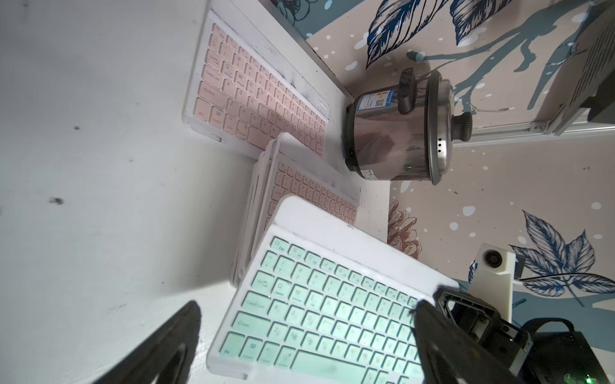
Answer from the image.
Which one's nearer, pixel (259, 99) or pixel (506, 82)?
pixel (259, 99)
Which one's nearer, pixel (413, 73) or pixel (537, 259)?
pixel (413, 73)
Which one's nearer, pixel (533, 185) or pixel (342, 196)?
pixel (342, 196)
Where along the depth axis is pixel (136, 343), counting from the camera?
about 7.2 inches
How long would a straight line from pixel (259, 99) to pixel (342, 196) be?
about 8.1 inches
Let me check the distance from pixel (136, 343) to pixel (413, 73).
about 19.8 inches
